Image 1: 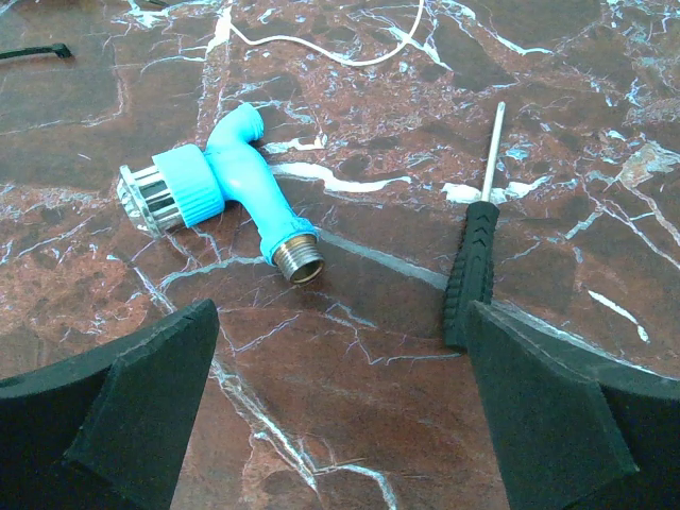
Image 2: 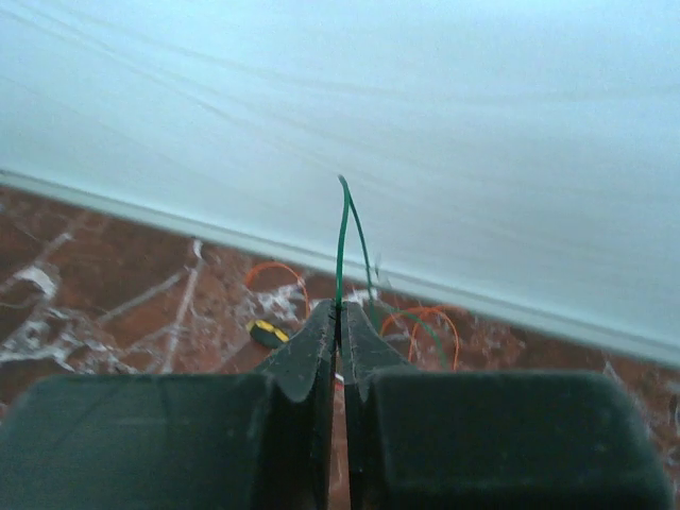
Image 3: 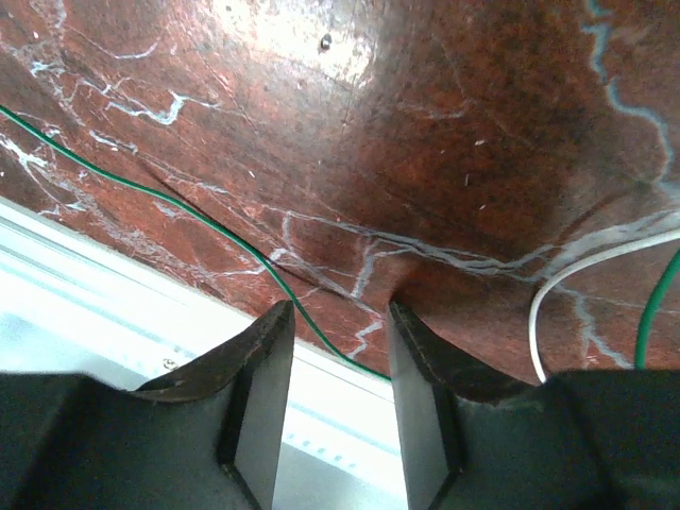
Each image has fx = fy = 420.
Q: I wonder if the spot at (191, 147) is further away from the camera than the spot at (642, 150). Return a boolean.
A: true
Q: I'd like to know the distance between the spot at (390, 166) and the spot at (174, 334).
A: 168 mm
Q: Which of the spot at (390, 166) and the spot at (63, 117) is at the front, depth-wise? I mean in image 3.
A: the spot at (390, 166)
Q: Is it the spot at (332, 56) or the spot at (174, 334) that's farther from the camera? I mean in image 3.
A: the spot at (174, 334)
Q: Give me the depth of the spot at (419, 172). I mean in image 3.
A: 107 mm
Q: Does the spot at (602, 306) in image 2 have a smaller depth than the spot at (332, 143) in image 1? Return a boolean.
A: false
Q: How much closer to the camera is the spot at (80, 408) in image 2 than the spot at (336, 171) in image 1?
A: 198 mm
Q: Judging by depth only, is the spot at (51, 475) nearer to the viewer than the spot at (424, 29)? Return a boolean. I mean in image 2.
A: true
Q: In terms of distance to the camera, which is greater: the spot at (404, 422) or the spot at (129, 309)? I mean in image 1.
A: the spot at (129, 309)
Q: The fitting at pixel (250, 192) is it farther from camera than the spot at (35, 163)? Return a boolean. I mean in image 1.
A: false
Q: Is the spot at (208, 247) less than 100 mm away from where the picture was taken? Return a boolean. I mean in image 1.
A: false
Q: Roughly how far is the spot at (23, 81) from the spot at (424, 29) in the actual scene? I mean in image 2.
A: 451 mm
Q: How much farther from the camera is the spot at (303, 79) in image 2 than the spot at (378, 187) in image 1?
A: 133 mm
